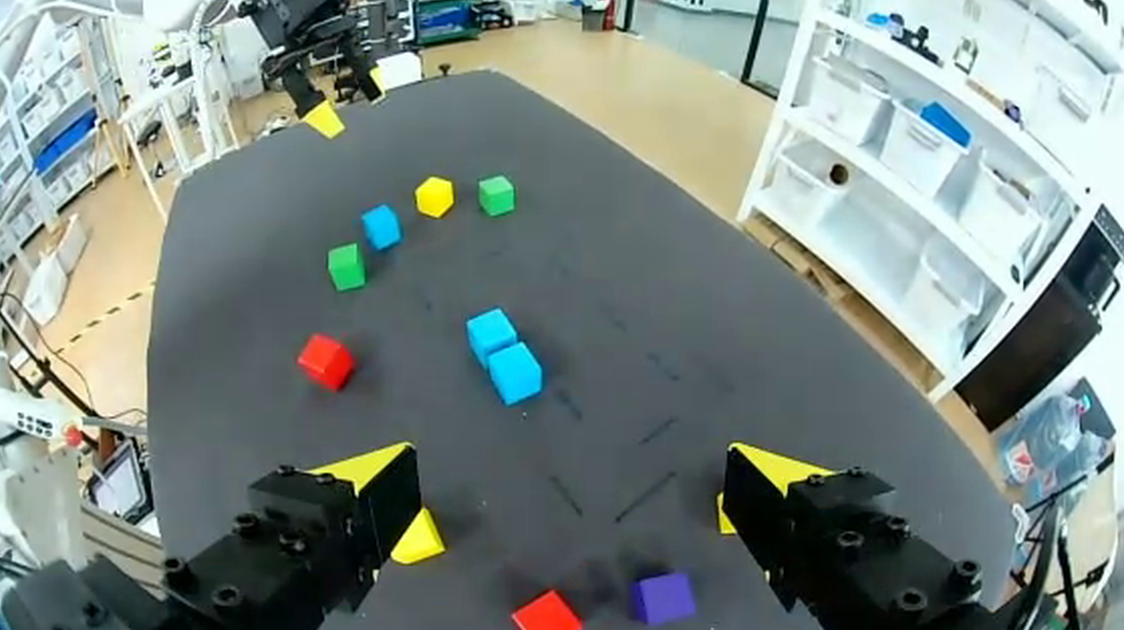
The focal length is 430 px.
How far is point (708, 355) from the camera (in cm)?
36.1
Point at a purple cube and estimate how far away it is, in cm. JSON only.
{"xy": [661, 598], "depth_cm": 20.2}
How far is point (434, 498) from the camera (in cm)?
25.8
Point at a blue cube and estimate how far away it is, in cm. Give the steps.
Pixel: (514, 367)
Endpoints: (504, 348), (528, 397)
Size in pixels = √((528 − 504)² + (397 − 348)²) = 55 px
Real size ≈ 4.0 cm
Depth = focal length × real size / size in pixels = 430 × 4.0 / 55 = 31.3 cm
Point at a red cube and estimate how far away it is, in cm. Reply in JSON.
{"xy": [325, 361], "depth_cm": 28.4}
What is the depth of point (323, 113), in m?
0.305
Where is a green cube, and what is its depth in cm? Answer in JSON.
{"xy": [496, 190], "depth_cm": 44.3}
